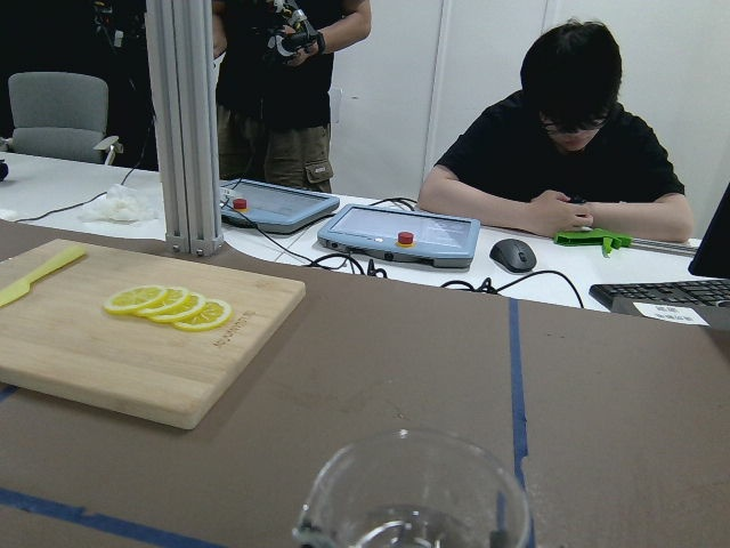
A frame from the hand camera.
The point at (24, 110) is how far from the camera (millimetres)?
2446 millimetres
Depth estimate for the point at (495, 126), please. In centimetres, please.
125.5 centimetres
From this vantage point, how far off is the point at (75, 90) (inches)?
95.5 inches
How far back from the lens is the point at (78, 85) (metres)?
2.418 metres
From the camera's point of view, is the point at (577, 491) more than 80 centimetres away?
no
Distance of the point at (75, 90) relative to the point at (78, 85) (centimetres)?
2.9 centimetres
